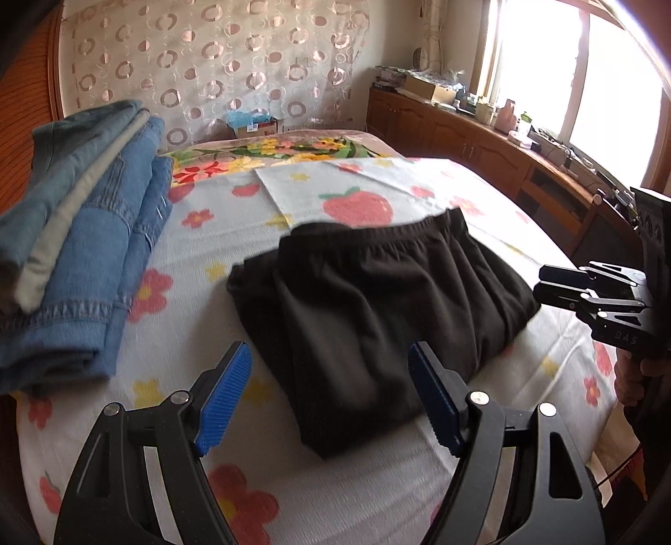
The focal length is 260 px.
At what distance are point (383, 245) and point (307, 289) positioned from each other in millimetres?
58

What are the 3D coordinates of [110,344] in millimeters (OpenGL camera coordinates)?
(-137, -39, -116)

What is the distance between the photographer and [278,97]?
153.6 cm

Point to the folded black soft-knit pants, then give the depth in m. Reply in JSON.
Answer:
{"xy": [377, 301], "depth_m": 0.149}

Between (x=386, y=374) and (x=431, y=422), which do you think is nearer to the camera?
(x=431, y=422)

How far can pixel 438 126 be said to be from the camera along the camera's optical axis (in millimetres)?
1325

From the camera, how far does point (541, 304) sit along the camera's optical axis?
0.557 ft

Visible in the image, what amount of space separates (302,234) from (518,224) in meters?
0.328

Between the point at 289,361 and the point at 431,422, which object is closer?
the point at 431,422

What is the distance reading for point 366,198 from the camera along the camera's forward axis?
28.1 cm

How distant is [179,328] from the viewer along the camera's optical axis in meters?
0.155

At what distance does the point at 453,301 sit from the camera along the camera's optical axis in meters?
0.154

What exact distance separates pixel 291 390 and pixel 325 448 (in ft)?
0.124

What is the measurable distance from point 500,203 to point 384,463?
1.282ft

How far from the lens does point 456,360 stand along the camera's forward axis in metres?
0.133

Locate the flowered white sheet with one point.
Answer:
(241, 499)

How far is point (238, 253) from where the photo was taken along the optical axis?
20.8cm

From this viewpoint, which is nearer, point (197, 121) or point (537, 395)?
point (537, 395)

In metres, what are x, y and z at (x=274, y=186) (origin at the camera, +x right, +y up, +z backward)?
(-0.064, 0.113, -0.285)
